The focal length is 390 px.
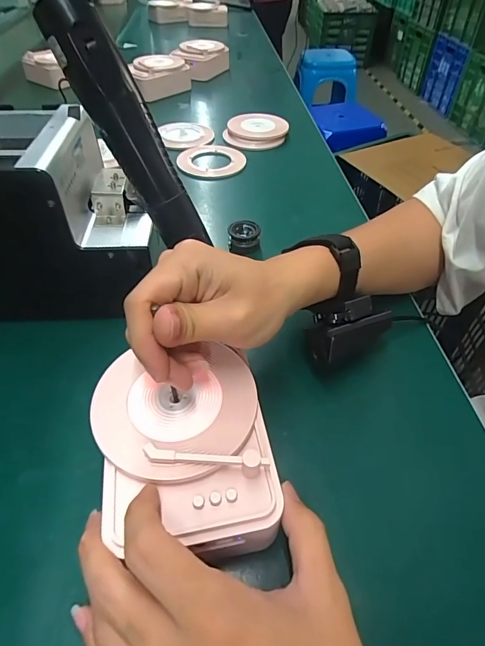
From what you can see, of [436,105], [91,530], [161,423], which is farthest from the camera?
[436,105]

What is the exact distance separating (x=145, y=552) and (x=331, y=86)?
6.743ft

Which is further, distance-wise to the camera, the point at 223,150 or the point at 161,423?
the point at 223,150

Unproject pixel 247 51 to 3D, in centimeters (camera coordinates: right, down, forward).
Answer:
(1.2, -69.4, 95.4)

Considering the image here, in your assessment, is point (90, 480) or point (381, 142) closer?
point (90, 480)

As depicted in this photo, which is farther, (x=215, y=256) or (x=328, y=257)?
(x=328, y=257)

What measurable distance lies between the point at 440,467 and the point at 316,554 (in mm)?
138

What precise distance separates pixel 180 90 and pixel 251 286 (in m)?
0.691

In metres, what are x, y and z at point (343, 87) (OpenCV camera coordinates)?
(0.478, -1.120, 1.794)

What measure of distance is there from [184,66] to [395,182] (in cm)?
69.9

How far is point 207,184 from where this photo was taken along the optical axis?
52.8cm

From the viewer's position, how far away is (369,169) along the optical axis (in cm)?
118.6

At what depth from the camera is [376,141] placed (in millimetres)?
1298

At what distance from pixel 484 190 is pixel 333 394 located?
0.647 ft

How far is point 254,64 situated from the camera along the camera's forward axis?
35.19 inches

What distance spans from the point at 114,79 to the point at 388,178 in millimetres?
1092

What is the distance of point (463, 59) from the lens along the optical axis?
80.10 inches

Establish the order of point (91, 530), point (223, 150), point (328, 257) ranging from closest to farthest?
point (91, 530) < point (328, 257) < point (223, 150)

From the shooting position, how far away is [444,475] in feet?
0.952

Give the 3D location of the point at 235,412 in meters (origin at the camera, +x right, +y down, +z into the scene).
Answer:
(-0.004, 0.055, 0.250)

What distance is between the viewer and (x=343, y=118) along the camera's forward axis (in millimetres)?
1363

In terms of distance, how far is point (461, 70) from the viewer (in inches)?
81.08

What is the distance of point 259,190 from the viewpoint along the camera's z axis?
20.54 inches
